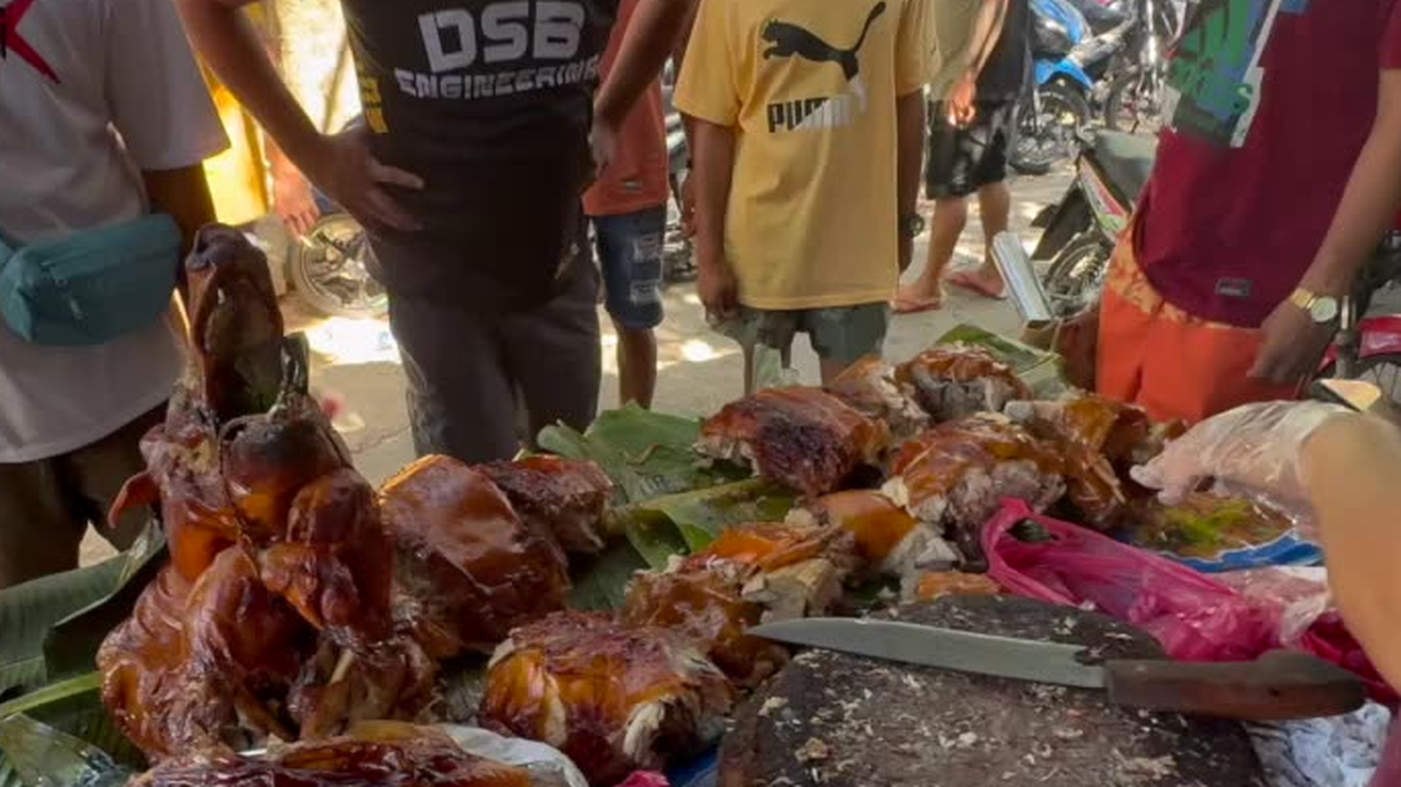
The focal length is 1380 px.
[request] From the image, estimate how long the cleaver seen at x=1090, y=669 really is. No need to be exact.
[reply] about 15 inches
